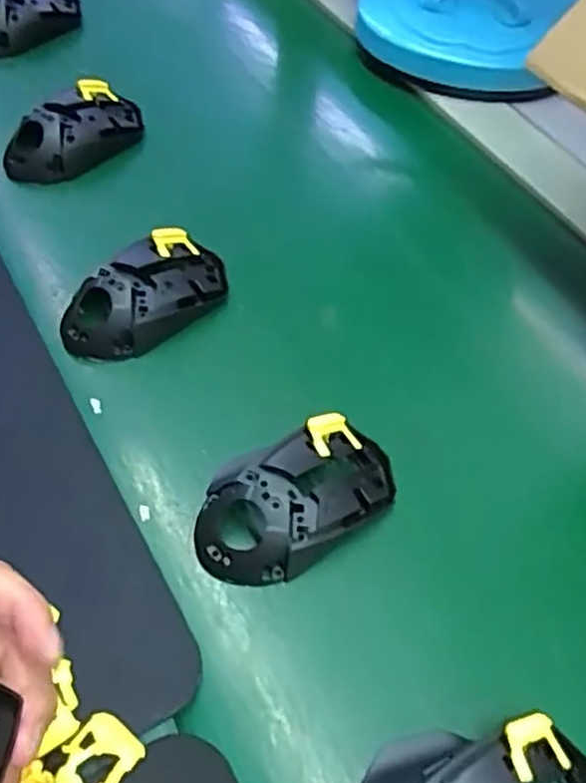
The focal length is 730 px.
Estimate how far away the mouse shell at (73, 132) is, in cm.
56.9
